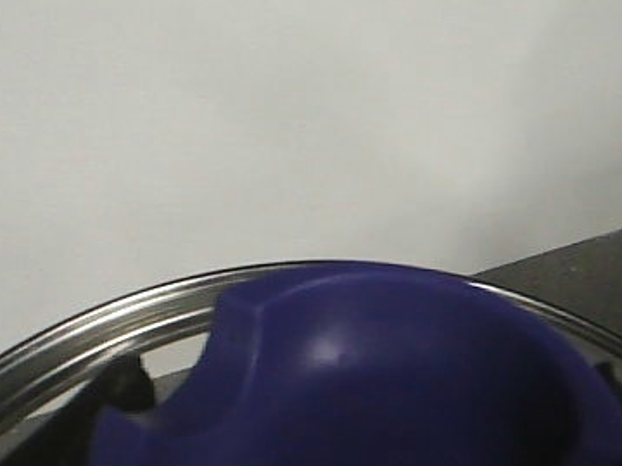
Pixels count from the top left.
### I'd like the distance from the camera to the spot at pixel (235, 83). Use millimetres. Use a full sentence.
The spot at pixel (235, 83) is at a depth of 401 mm.

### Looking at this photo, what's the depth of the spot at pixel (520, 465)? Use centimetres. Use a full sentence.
The distance from the camera to the spot at pixel (520, 465) is 10.9 cm.

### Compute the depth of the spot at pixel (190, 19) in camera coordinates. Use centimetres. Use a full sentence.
The camera is separated from the spot at pixel (190, 19) by 37.8 cm.

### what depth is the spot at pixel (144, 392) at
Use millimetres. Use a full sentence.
The distance from the camera to the spot at pixel (144, 392) is 109 mm.

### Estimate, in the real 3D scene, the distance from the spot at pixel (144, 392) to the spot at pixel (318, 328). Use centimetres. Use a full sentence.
As the crow flies, the spot at pixel (144, 392) to the spot at pixel (318, 328) is 2.5 cm.

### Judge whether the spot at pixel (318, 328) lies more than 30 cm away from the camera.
No

